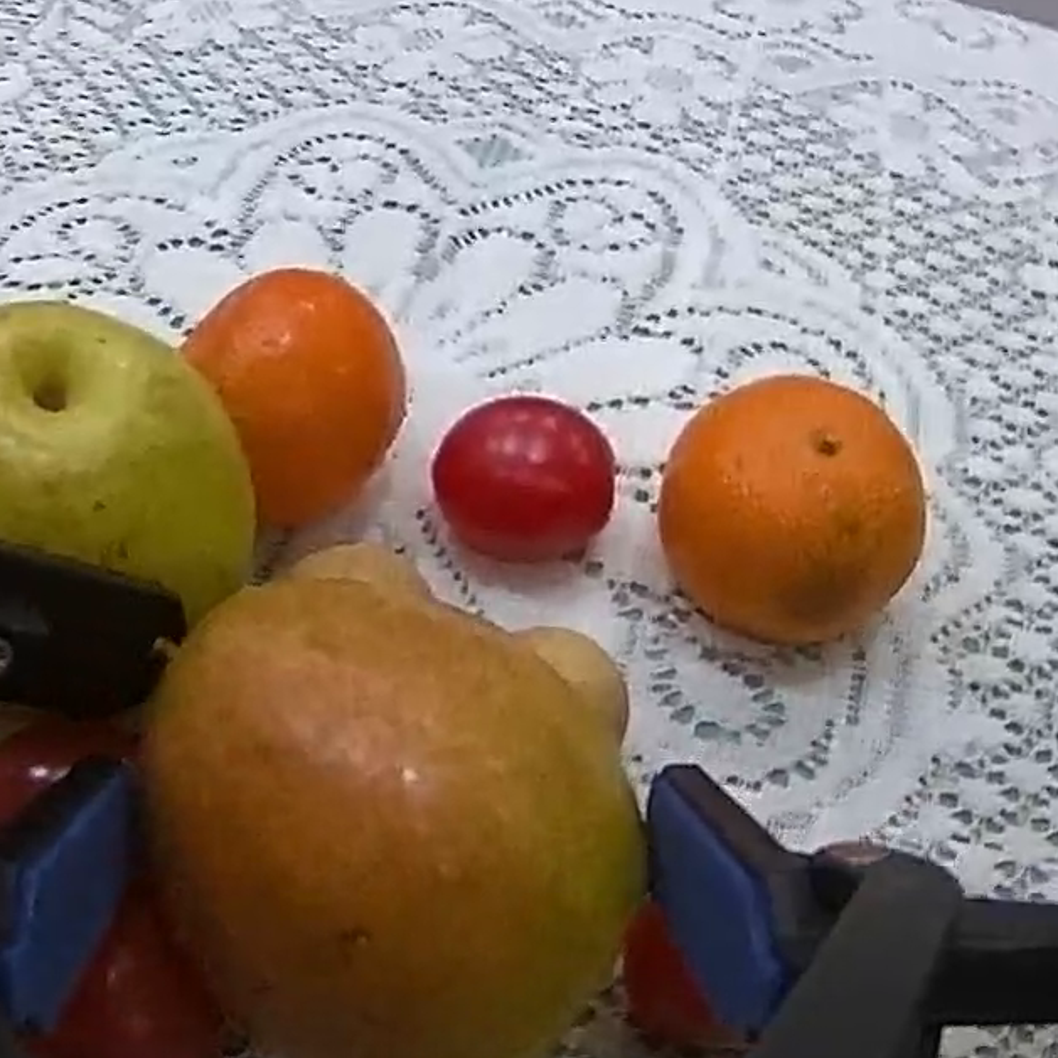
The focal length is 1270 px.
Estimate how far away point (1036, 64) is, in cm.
40.0
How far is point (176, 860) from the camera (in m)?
0.13
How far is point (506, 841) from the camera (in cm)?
11.9
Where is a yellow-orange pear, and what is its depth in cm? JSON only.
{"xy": [391, 858], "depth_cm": 11.7}
